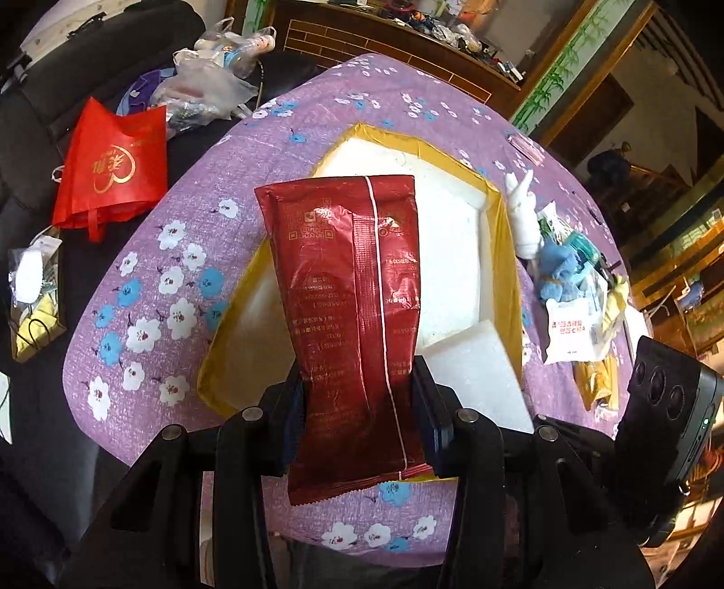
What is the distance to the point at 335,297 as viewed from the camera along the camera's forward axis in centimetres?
9.7

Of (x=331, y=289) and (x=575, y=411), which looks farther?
(x=575, y=411)

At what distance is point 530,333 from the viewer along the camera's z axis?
0.25m

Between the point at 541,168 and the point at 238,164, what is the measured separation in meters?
0.68

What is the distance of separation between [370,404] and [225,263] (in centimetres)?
14.0

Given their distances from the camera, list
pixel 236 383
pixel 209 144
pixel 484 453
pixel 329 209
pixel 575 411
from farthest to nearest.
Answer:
pixel 209 144 > pixel 575 411 > pixel 236 383 > pixel 329 209 > pixel 484 453

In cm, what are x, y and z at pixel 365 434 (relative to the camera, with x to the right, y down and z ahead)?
(0.3, 5.5, 10.1)

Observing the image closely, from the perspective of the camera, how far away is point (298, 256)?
0.304 feet

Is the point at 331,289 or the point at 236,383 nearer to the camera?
the point at 331,289

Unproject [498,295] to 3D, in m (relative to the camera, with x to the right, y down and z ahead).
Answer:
(0.121, -0.001, 0.221)

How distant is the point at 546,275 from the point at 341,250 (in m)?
0.27

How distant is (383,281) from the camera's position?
0.10 meters

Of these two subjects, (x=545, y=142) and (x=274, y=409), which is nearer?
(x=274, y=409)

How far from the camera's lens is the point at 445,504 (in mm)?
148

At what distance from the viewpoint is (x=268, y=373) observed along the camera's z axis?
0.14 m

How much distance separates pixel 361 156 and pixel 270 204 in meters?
0.23

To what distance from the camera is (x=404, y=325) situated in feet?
0.34

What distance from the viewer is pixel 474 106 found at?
535 millimetres

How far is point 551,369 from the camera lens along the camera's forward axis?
0.24 metres

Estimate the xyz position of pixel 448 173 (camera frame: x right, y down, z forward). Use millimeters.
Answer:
(101, -138, 280)

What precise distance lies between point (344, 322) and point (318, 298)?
0.041 feet

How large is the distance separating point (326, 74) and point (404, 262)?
456 millimetres

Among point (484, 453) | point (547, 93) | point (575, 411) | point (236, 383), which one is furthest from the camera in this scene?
point (547, 93)
